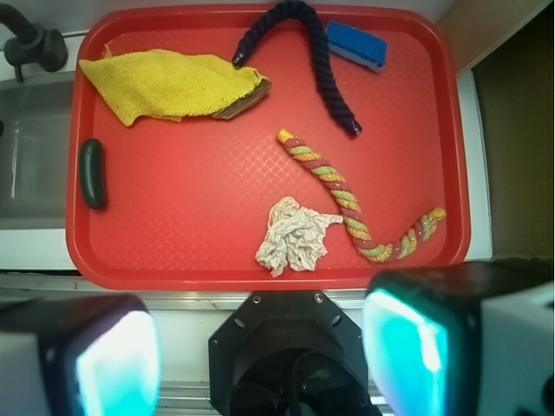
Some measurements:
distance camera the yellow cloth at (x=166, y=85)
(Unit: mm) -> 266 mm.
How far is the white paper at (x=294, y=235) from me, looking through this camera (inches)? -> 10.1 in.
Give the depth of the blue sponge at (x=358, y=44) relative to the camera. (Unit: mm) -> 293 mm.
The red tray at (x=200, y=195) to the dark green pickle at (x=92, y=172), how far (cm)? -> 10.4 cm.
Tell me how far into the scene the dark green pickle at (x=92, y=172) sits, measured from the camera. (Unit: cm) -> 26.6 cm.
